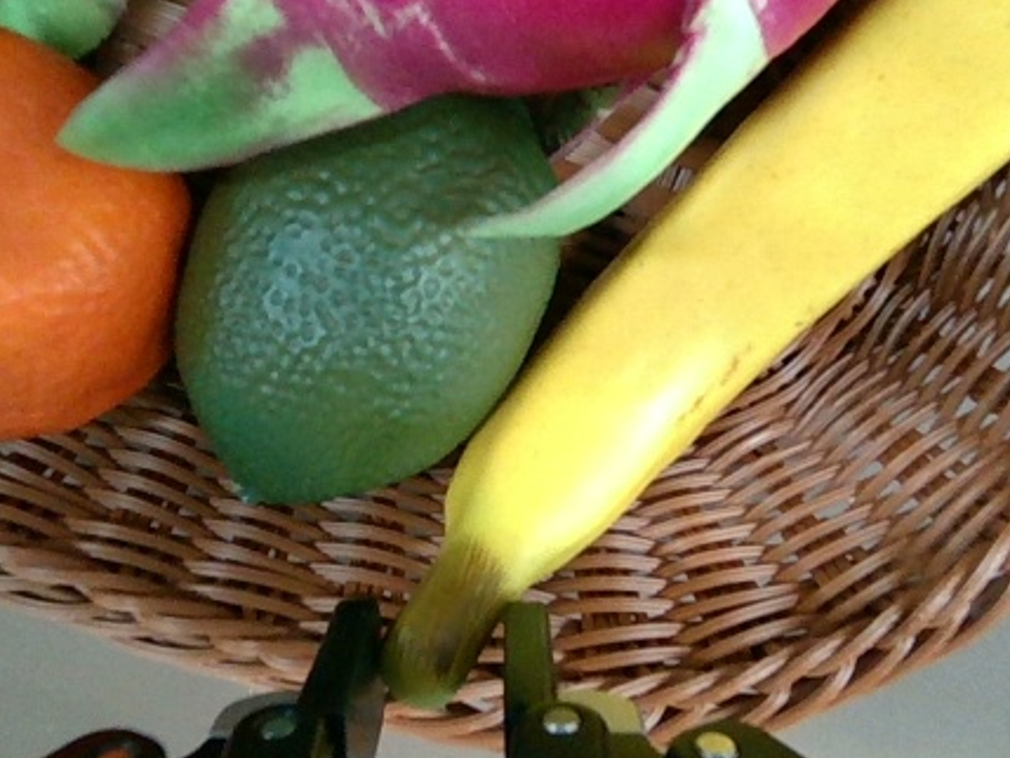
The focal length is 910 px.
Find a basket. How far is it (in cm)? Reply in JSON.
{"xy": [959, 441], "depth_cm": 17.8}
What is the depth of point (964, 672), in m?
0.25
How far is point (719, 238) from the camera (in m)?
0.16
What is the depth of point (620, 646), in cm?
18.5
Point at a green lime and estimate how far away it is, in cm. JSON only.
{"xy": [351, 330], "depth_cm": 14.9}
